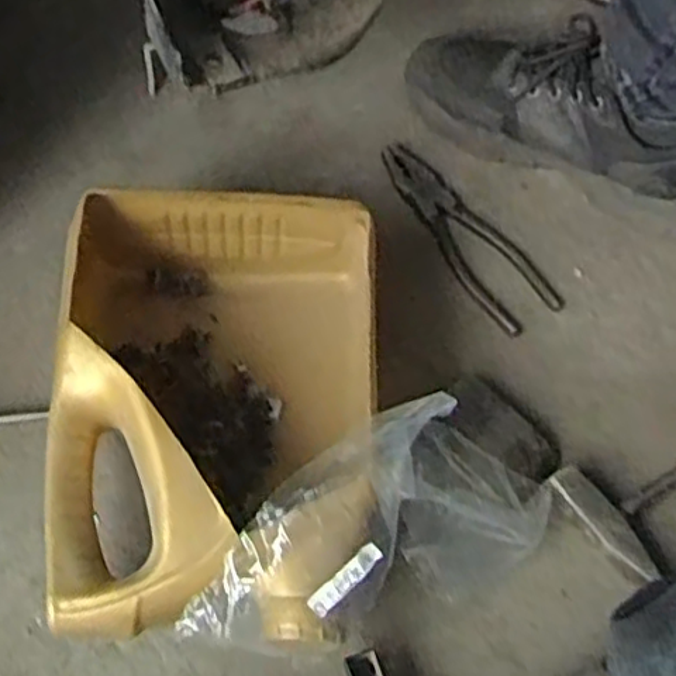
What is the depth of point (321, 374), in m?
0.49
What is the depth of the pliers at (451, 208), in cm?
66.0
